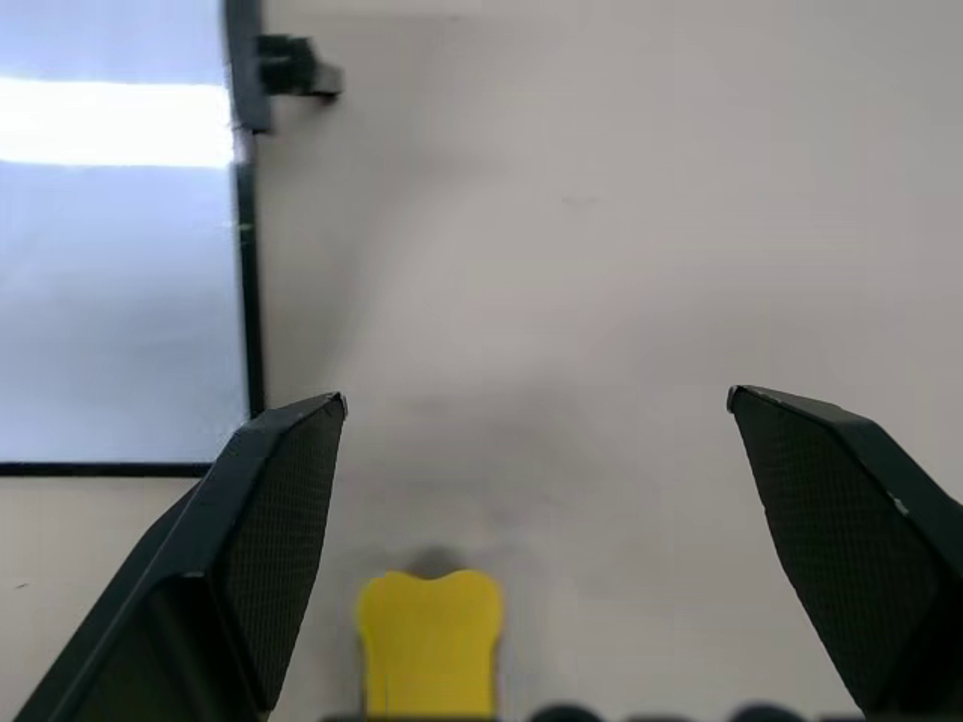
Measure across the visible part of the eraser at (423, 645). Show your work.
True size ≈ 3.5 cm
Opposite edges: (358, 645), (498, 645)
Size in pixels = 498 − 358 = 140 px
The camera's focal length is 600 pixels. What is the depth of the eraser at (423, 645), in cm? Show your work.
Depth = focal length × true size / size in pixels = 600 × 3.5 / 140 = 15.0 cm
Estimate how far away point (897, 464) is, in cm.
6.9
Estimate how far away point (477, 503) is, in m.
0.17
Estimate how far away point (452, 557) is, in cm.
17.1
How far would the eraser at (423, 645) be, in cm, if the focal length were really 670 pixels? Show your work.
Depth = focal length × true size / size in pixels = 670 × 3.5 / 140 = 16.8 cm
